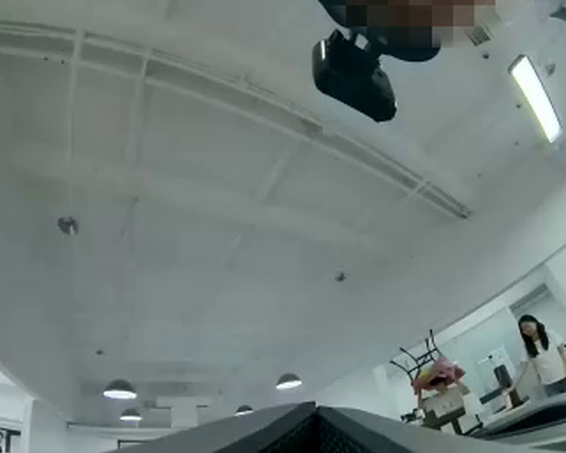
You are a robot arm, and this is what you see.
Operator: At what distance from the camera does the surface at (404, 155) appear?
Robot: 104 in
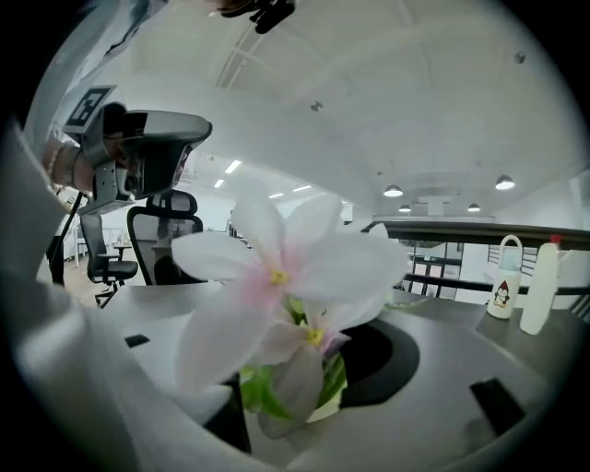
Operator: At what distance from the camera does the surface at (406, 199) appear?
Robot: 198 in
